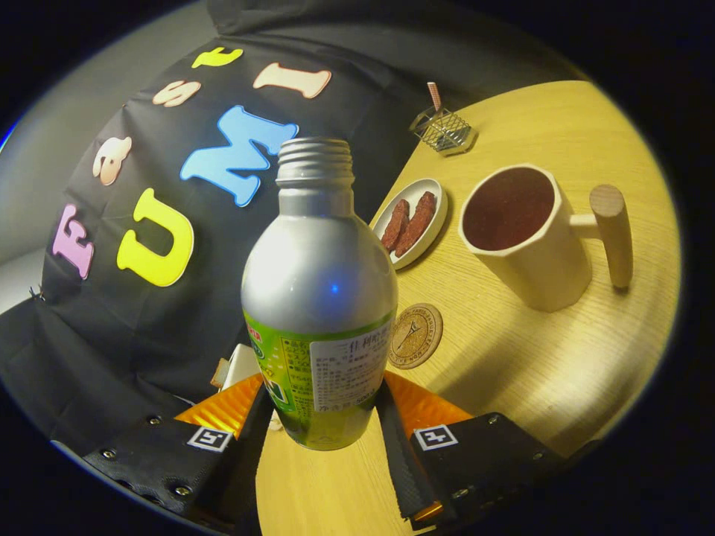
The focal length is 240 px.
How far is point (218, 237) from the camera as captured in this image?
0.63 m

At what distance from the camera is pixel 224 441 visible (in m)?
0.05

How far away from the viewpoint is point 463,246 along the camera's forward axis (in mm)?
311

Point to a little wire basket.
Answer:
[445, 131]

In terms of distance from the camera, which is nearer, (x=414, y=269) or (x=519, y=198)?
(x=519, y=198)

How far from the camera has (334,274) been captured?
0.242 ft

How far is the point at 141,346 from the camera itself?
0.59m

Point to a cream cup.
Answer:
(532, 238)

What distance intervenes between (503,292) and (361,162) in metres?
0.63

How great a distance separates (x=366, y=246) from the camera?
8.3cm

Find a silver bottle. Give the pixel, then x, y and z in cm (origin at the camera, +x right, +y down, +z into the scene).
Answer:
(319,297), at (-1.1, 1.0, 7.2)

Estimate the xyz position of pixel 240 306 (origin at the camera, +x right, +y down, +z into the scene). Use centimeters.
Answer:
(-35.6, 13.4, 67.6)

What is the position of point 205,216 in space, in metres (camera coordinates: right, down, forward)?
(-0.450, -0.186, 0.616)

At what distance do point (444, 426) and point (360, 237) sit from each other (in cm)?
8.8

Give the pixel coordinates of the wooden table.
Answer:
(550, 371)

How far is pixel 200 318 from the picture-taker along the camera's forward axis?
0.65 metres

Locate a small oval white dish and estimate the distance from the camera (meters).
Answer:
(412,222), 0.428 meters

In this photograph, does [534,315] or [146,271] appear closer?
[534,315]

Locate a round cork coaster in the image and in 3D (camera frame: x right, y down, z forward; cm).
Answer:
[415, 334], at (7.4, 9.4, 28.9)

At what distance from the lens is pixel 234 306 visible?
2.206 feet

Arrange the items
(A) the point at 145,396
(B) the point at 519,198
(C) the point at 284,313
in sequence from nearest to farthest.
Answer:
(C) the point at 284,313
(B) the point at 519,198
(A) the point at 145,396

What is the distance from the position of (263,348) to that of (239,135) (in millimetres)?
808

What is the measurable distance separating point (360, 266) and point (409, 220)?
408 millimetres
